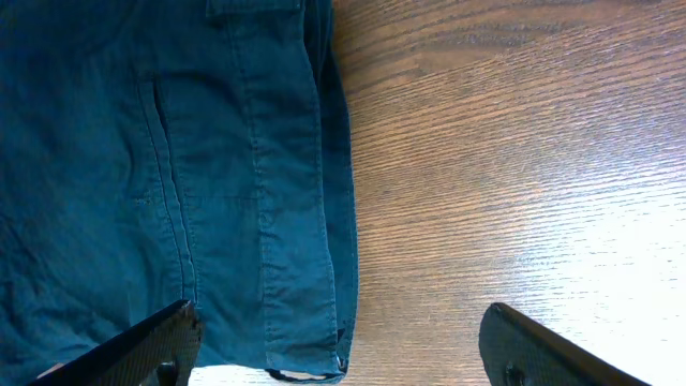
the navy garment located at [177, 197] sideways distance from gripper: 4.1 inches left
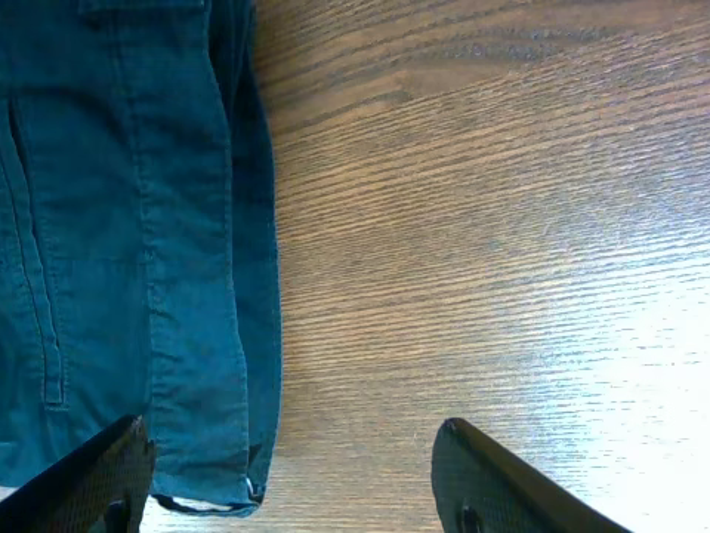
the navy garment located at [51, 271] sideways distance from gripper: 4.3 inches left
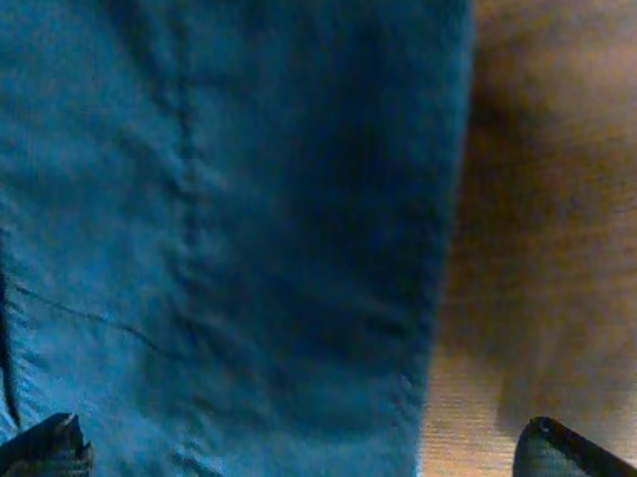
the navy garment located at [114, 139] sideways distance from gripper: 1.7 inches left
